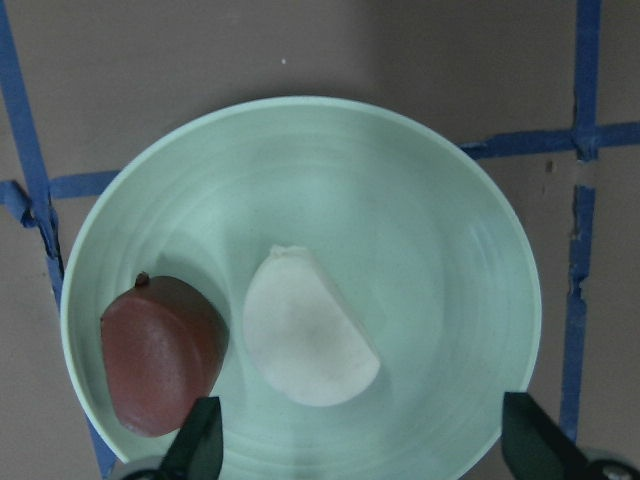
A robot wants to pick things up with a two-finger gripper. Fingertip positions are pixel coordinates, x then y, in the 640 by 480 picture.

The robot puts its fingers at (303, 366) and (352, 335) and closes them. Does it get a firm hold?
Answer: No

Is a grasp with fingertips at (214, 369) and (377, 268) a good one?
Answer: No

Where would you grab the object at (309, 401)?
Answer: [[240, 348], [364, 286]]

